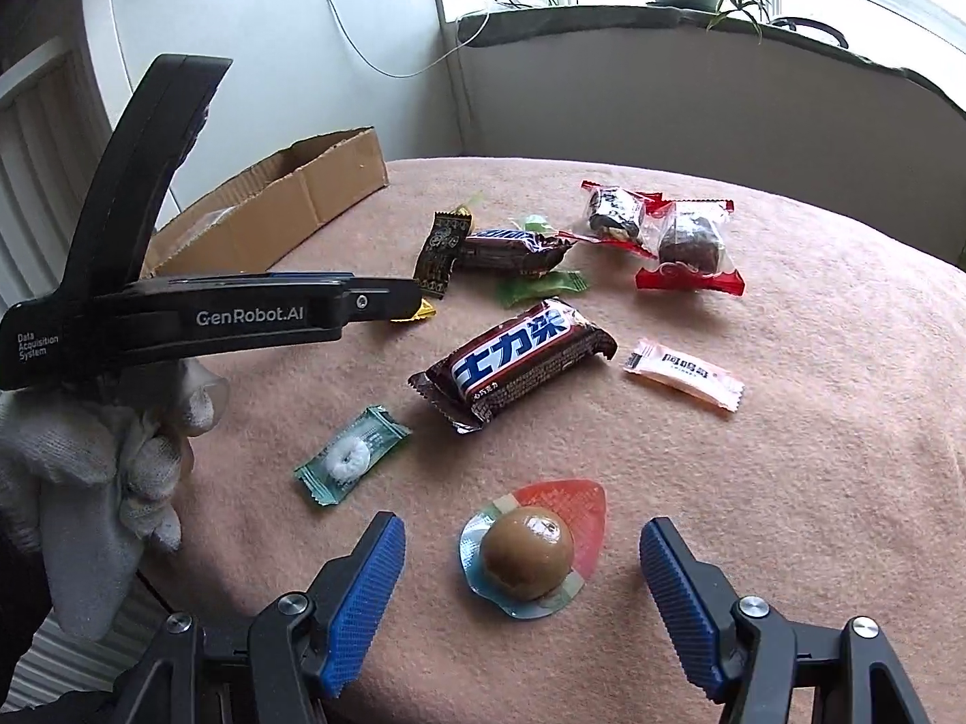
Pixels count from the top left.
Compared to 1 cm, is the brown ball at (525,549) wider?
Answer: Yes.
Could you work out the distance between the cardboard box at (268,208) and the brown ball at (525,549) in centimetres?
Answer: 31.4
